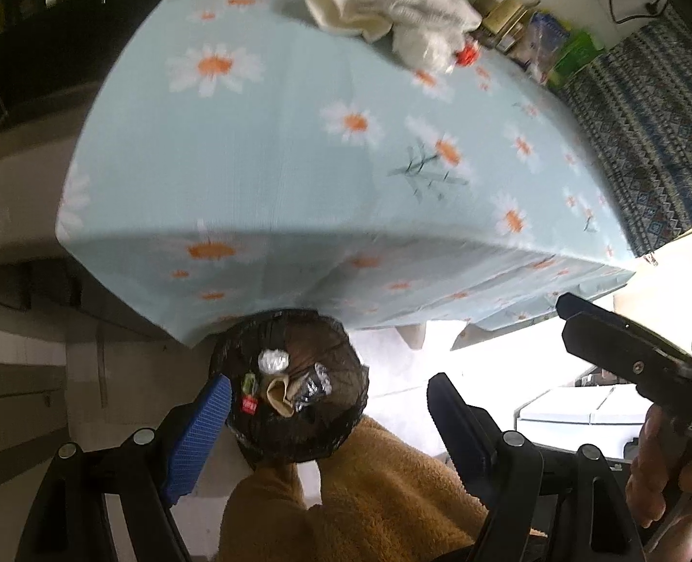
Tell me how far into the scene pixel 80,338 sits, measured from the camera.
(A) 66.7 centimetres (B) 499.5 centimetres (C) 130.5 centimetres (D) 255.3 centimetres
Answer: A
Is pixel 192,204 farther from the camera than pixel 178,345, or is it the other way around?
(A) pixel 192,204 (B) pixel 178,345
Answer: B
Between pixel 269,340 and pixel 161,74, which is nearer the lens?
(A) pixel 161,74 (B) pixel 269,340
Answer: A
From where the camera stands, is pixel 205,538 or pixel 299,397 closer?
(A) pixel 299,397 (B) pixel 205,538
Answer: A
